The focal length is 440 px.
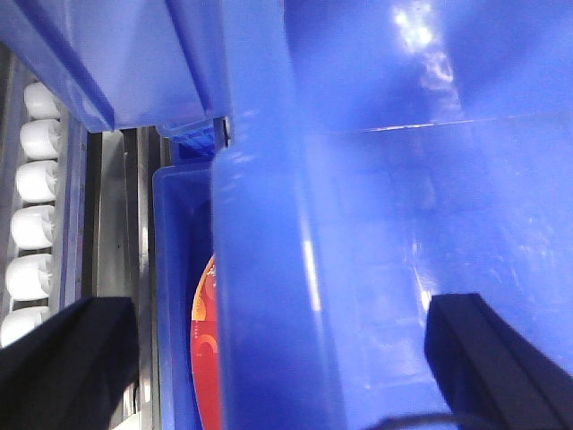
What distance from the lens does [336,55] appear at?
9.24 inches

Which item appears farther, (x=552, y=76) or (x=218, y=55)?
(x=552, y=76)

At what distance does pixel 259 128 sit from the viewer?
10.4 cm

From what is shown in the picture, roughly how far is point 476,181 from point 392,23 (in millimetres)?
128

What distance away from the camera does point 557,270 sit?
27.0 cm

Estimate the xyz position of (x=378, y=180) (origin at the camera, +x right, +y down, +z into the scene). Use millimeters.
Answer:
(67, -10, 289)

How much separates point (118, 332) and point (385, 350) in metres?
0.19

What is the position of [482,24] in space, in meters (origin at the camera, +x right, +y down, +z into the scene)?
(0.105, -0.087, 0.227)

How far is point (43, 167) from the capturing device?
332 millimetres

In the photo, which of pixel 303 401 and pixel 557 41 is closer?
pixel 303 401

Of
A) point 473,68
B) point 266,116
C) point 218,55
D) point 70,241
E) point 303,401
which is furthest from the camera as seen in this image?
point 70,241

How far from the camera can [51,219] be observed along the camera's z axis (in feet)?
1.05

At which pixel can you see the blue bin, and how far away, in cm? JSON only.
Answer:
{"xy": [269, 270], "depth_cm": 9.0}

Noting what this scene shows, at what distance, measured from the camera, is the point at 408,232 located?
27.8 centimetres

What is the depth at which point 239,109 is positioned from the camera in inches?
4.22

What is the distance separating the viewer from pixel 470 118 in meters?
0.30

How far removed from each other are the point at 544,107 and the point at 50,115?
362 millimetres

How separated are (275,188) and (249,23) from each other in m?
0.05
